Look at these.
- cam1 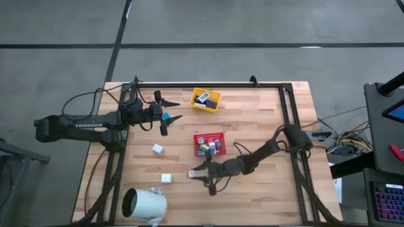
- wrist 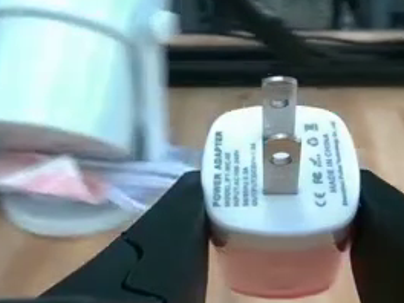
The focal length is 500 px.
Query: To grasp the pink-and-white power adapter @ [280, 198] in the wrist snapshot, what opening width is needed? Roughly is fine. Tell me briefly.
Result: About 1 inch.
